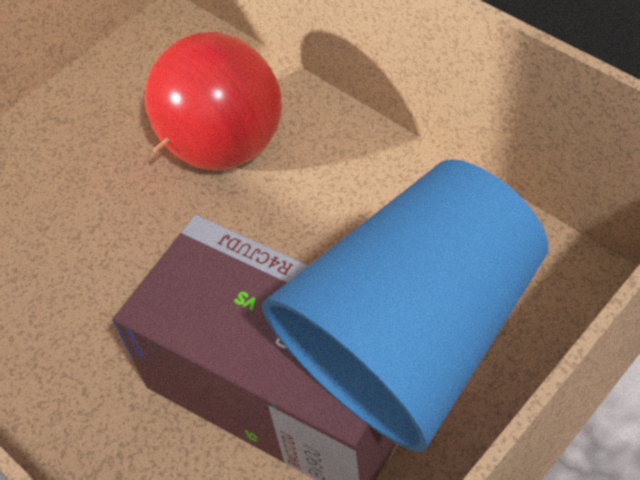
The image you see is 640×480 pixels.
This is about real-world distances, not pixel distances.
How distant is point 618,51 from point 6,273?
62.6 centimetres

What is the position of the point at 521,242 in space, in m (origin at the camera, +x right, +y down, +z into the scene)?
(0.075, 0.001, 0.347)

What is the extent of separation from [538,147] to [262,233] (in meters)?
0.158

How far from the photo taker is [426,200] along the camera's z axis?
0.349 m

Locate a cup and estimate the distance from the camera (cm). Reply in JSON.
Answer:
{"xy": [412, 299], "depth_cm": 32.4}

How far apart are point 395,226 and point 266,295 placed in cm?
9.8

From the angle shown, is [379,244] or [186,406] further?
[186,406]

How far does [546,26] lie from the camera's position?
0.941m

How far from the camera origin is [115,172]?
56.3cm

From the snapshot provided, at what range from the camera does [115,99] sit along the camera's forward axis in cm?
59.8

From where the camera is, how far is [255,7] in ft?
1.941

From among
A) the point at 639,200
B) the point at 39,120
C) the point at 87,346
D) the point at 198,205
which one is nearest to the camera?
the point at 639,200

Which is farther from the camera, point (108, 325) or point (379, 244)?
point (108, 325)

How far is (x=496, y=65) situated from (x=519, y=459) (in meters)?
0.206

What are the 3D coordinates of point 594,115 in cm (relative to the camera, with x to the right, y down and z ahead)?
(13.0, -5.9, 44.4)

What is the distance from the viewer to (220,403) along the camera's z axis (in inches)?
16.95

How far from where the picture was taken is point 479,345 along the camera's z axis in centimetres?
34.0

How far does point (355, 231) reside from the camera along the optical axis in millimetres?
355
